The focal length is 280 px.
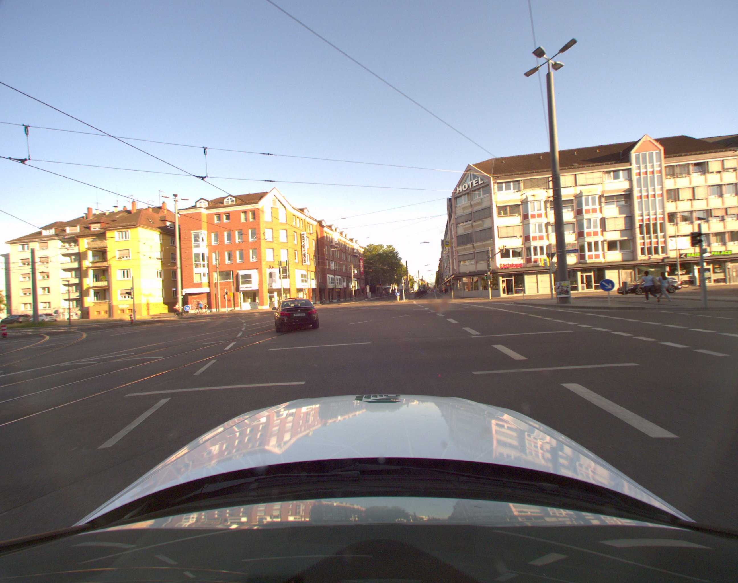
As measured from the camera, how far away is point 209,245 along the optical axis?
45.6 meters

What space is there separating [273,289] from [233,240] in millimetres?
10180

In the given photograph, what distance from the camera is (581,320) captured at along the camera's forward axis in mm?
10190

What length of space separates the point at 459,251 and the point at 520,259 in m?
8.77

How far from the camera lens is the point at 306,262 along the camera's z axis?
164 ft

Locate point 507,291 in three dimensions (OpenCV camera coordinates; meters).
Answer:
(20.79, 0.28, 43.03)

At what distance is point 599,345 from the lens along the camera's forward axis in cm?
657

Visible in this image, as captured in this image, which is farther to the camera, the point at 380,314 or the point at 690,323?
the point at 380,314

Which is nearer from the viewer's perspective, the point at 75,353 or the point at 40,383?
the point at 40,383

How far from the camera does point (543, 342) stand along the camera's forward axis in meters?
7.24

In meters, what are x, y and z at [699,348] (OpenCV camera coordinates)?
(6.85, 1.23, 5.82)

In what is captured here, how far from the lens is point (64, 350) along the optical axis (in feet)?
36.0

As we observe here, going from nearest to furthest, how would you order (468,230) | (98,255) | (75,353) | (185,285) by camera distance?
1. (75,353)
2. (468,230)
3. (185,285)
4. (98,255)

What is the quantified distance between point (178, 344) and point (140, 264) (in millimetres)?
47039

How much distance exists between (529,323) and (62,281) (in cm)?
7534

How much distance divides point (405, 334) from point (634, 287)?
90.4 feet

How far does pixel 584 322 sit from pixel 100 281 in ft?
227

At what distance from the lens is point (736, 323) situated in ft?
26.9

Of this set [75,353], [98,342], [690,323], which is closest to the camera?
[690,323]

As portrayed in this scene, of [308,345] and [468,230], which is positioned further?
[468,230]

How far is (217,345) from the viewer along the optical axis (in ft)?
32.9

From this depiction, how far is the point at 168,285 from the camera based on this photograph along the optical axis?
167 feet

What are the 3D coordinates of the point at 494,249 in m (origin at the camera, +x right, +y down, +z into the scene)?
(16.65, -5.45, 38.04)
